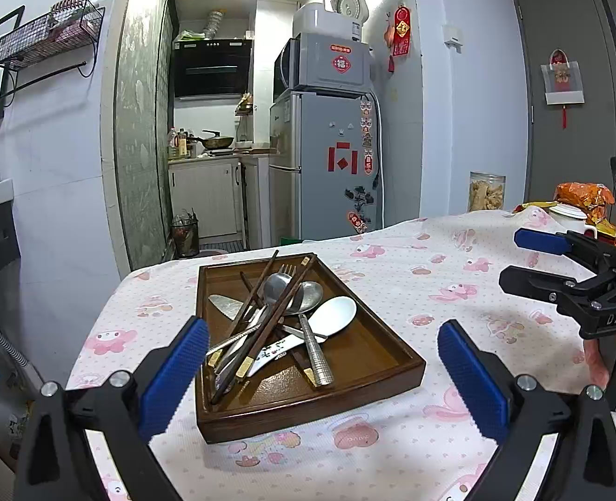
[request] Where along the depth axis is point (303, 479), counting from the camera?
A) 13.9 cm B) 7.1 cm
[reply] A
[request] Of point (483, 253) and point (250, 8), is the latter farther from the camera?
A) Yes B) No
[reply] A
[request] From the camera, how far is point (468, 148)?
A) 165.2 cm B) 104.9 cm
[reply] B
